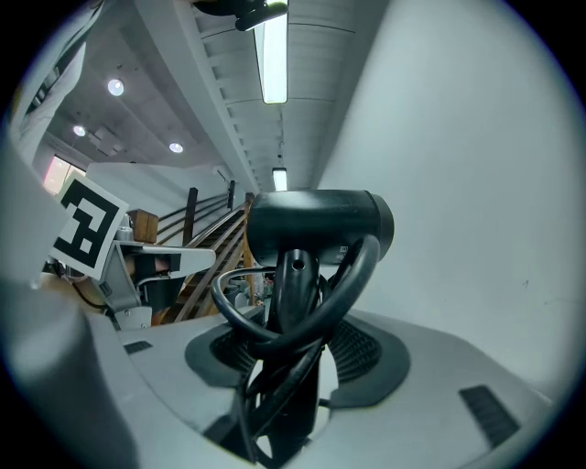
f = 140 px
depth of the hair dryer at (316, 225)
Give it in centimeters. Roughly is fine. 10 centimeters
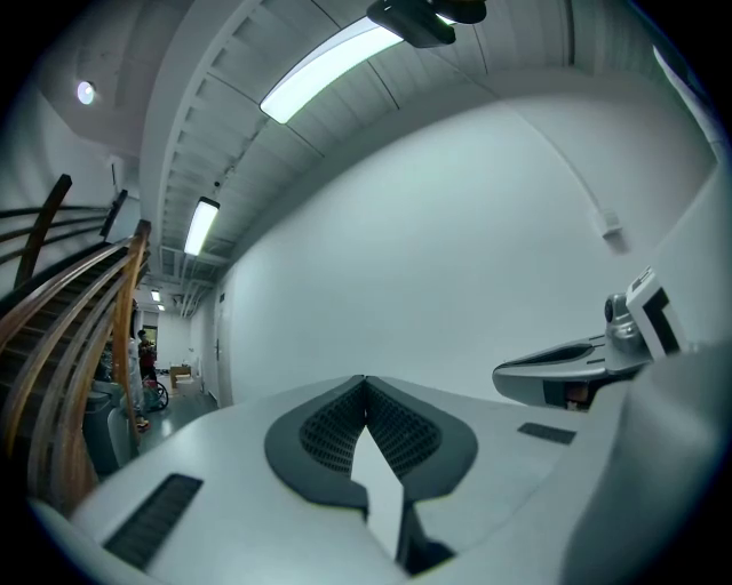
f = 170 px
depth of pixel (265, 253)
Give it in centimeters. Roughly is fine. 155 centimeters
